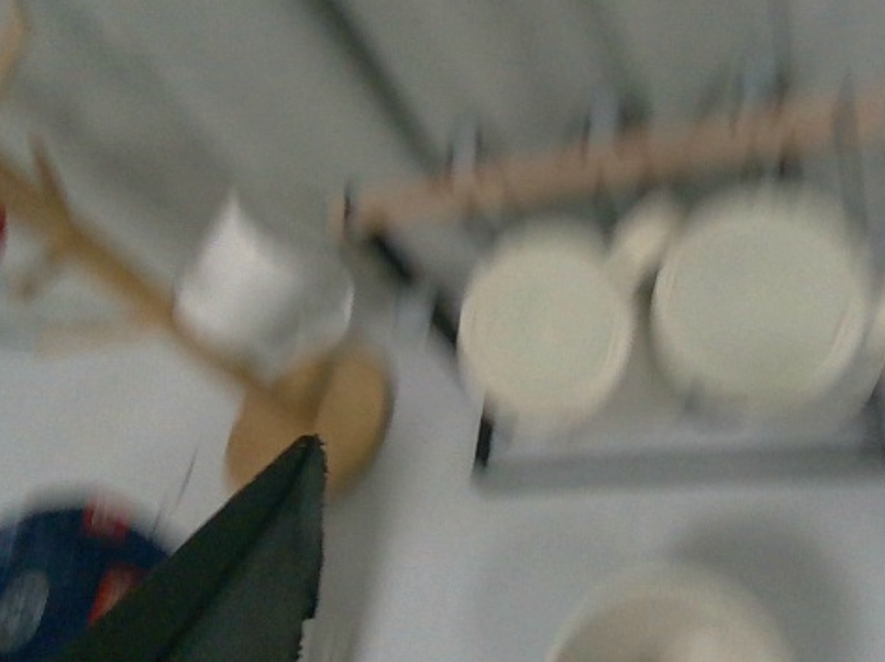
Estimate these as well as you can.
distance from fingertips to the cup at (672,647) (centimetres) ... 24.5
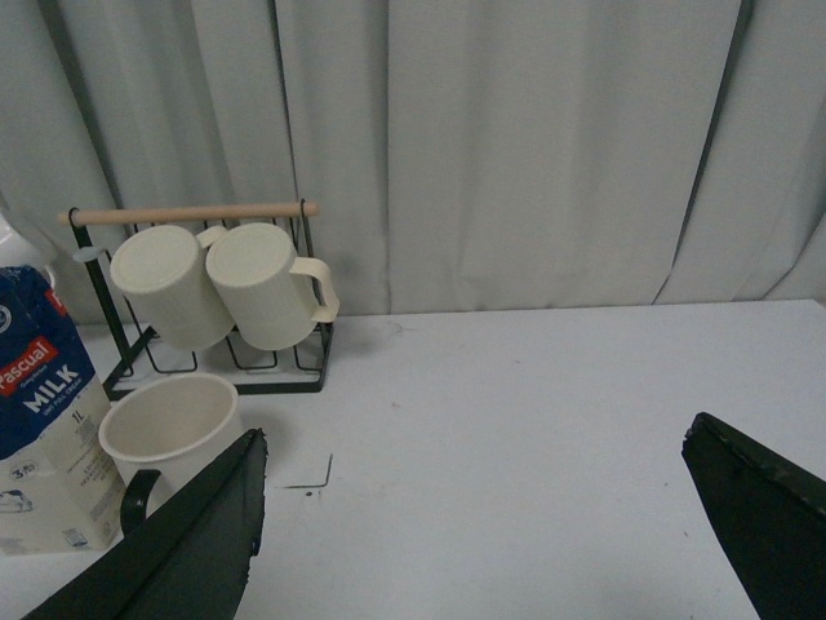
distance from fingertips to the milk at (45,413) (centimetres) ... 32.4
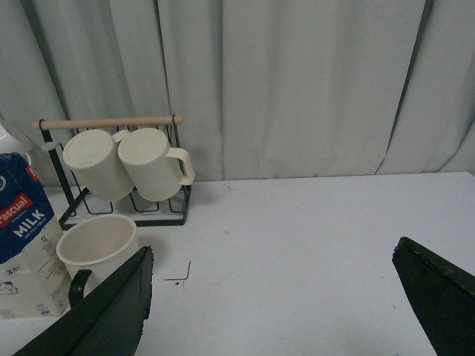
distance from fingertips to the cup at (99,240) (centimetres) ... 38.2
